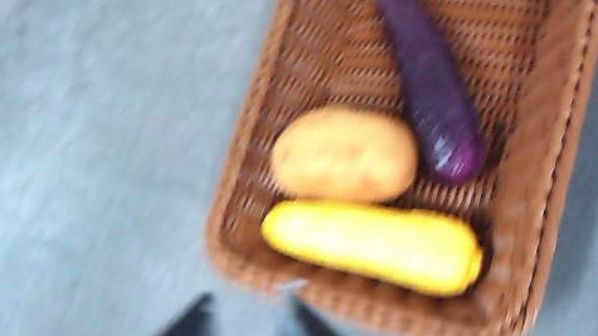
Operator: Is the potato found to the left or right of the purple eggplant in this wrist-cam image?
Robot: left
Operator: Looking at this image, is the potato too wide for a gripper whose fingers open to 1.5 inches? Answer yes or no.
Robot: Yes
